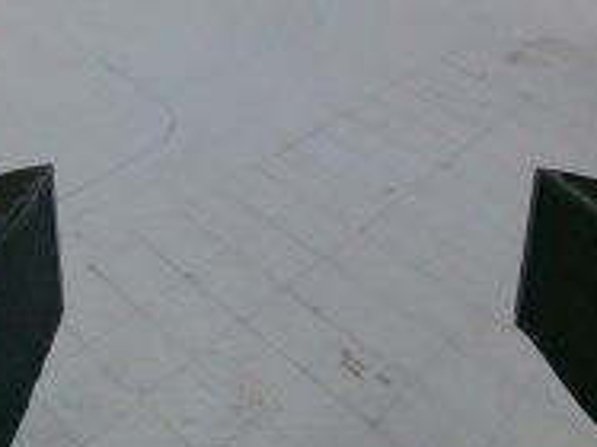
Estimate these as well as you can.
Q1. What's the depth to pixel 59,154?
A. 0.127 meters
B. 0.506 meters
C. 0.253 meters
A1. C

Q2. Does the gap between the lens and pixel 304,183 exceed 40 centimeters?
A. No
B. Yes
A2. A

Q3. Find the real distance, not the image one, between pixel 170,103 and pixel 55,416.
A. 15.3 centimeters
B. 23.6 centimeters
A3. A

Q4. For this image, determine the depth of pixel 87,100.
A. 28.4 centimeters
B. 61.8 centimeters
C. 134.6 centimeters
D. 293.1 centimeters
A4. A

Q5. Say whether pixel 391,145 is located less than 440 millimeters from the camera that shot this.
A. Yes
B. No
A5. A

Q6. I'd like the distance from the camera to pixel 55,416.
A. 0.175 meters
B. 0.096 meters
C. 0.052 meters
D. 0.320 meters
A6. A

